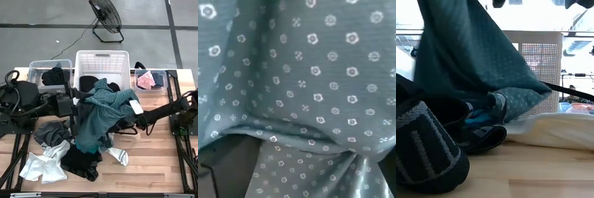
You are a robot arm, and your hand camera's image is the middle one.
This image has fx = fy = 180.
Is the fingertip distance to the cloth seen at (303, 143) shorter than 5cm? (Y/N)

Y

